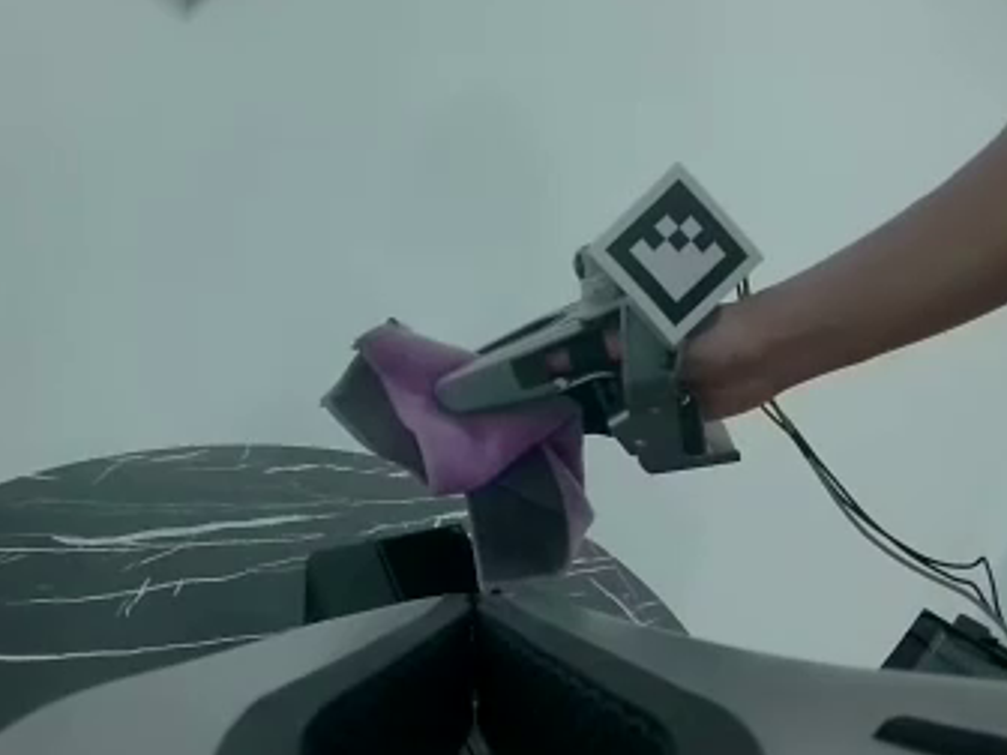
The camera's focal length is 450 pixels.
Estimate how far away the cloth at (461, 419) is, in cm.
30.5
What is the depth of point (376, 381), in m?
0.30
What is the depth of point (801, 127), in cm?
69.1
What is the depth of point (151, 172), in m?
0.80
